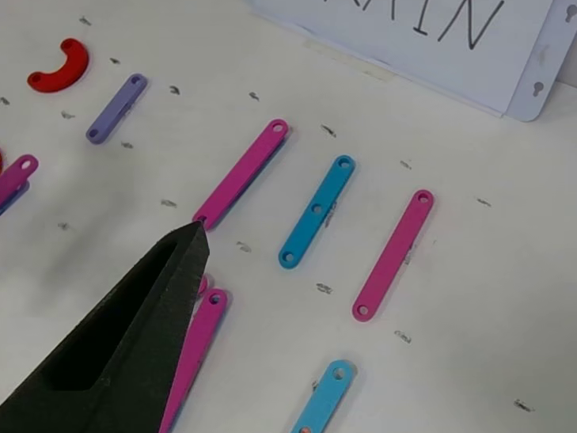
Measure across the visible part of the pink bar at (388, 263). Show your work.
Physical size ≈ 12.9 cm
Opposite edges: (358, 320), (428, 191)
Size in pixels = sqrt((428 - 358)^2 + (320 - 191)^2) = 147 px
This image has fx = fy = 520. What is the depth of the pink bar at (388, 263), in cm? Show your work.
Depth = focal length * physical size / size in pixels = 520 * 12.9 / 147 = 45.6 cm
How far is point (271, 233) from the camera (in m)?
0.457
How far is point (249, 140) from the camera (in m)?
0.496
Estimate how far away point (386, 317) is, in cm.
42.0
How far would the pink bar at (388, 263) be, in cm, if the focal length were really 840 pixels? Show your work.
Depth = focal length * physical size / size in pixels = 840 * 12.9 / 147 = 73.7 cm
